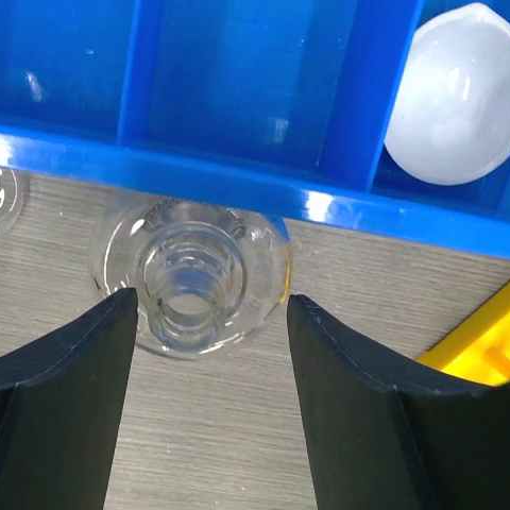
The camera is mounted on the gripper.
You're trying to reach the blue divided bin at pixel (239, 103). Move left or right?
I'm going with right.
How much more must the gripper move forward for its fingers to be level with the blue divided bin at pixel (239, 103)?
8.5cm along the approach axis.
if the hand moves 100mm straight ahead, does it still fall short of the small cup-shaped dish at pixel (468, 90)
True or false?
False.
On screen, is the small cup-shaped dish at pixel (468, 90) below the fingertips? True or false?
False.
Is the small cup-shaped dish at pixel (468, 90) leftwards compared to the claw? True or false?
False.
